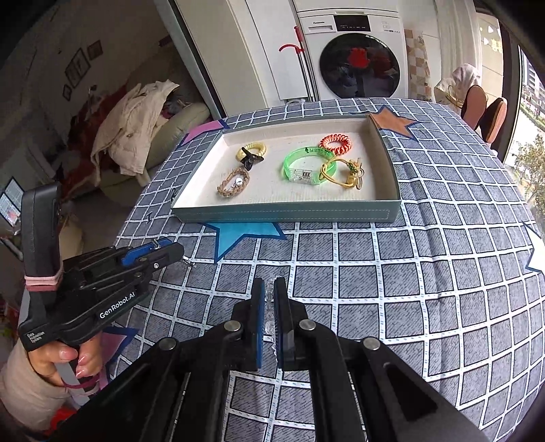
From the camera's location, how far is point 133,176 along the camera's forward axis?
1.048 m

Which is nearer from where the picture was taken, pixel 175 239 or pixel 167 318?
pixel 167 318

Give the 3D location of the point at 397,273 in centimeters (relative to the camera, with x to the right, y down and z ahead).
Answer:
(12.4, 4.0, 16.9)

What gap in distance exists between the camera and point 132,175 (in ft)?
3.416

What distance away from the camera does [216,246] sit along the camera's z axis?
0.255 m

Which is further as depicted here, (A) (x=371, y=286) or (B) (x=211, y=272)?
(B) (x=211, y=272)

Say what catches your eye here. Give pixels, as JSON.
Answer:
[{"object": "washing machine", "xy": [354, 51]}, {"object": "clear bead bracelet", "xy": [270, 306]}]

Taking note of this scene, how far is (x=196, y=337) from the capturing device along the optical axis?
0.190 metres

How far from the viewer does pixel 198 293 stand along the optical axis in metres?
0.222

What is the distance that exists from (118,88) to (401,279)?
7.818 ft

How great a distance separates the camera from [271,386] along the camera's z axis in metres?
0.144

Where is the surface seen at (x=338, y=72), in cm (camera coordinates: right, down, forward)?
(42.1, -94.1, 91.8)

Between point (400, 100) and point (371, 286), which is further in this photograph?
point (400, 100)

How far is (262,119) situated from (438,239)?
44.0 cm

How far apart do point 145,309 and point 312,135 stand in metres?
0.382

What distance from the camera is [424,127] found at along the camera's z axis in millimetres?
287

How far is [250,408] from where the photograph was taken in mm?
134

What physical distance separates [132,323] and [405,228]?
1.162 feet
